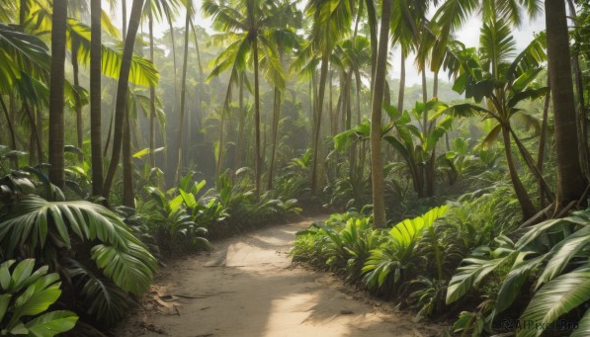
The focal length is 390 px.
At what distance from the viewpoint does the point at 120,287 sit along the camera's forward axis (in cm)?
397

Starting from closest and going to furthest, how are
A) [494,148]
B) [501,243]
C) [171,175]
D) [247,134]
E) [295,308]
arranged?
[501,243] → [295,308] → [494,148] → [247,134] → [171,175]

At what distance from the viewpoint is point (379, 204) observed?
6936mm

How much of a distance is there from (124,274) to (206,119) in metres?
25.4

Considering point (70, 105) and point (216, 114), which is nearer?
point (70, 105)

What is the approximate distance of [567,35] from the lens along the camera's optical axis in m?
4.07

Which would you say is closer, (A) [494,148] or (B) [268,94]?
(A) [494,148]

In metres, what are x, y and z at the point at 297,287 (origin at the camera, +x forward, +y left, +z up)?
(5.83, -0.05, -1.79)

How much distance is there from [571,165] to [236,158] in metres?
14.4

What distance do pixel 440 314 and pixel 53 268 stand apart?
12.7ft

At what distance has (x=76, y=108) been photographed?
862cm

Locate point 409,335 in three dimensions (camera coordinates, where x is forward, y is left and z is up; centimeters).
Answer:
(378, -112, -164)

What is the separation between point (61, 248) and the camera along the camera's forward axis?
13.2 ft

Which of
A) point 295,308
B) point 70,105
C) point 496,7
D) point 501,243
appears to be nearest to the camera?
point 501,243

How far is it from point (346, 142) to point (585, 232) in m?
7.33

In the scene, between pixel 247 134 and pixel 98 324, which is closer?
pixel 98 324

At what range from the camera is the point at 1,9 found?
789 cm

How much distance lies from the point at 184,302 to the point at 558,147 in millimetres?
4912

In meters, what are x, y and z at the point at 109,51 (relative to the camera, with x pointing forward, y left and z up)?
(7.33, 3.53, 2.22)

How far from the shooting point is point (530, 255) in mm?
3577

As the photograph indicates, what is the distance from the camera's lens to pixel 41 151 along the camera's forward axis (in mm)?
6350

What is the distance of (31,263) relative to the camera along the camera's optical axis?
295cm

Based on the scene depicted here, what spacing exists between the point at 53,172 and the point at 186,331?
2508 millimetres
